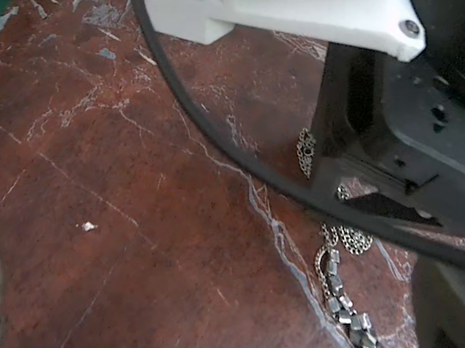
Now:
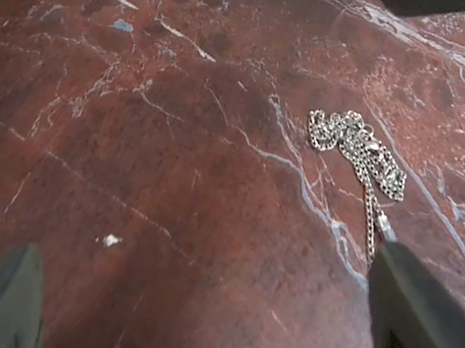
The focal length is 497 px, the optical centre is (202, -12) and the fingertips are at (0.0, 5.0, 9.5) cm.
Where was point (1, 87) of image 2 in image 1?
[3, 100]
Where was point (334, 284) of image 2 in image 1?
[270, 270]
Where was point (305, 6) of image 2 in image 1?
[262, 43]
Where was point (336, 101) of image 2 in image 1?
[283, 123]
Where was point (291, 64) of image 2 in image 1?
[247, 91]
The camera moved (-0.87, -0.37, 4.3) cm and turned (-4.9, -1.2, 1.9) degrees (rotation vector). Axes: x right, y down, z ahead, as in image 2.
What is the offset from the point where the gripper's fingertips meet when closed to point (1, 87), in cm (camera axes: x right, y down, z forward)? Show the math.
Same point in image 1: (3, 100)
Lens distortion: small, but non-square pixels can throw off triangulation
Depth ≈ 18.2 cm
Right of the camera ≈ -7.3 cm
Down from the camera ≈ 3.4 cm
From the fingertips = (right, down, depth) − fingertips = (-7.3, 3.4, 18.2) − (0.0, 5.0, 9.5) = (-7.3, -1.6, 8.7) cm
If I closed now, would that point be between the fingertips? no
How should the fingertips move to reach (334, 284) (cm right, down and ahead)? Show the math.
Same point in image 1: (270, 270)
Lens distortion: small
Corrected for the turn = (270, 270) rotated by (4.9, 1.2, -1.9) degrees = (286, 215)
Shift in y = 215 − 284 = -69 px
Pixels from centre = 215 − (-12) = 227 px
Depth = (focal length × move down − pixels from centre × move ahead) ÷ shift = (497 × (-0.37) − 227 × 4.3) ÷ (-69) = (-183.89 − 976.1) ÷ (-69) = -1159.99 ÷ (-69) = 16.8 cm
Right of the camera ≈ 4.5 cm
Down from the camera ≈ 9.4 cm
From the fingertips = (right, down, depth) − fingertips = (4.5, 9.4, 16.8) − (0.0, 5.0, 9.5) = (4.5, 4.4, 7.3) cm
If I closed now, would that point be between the fingertips? no
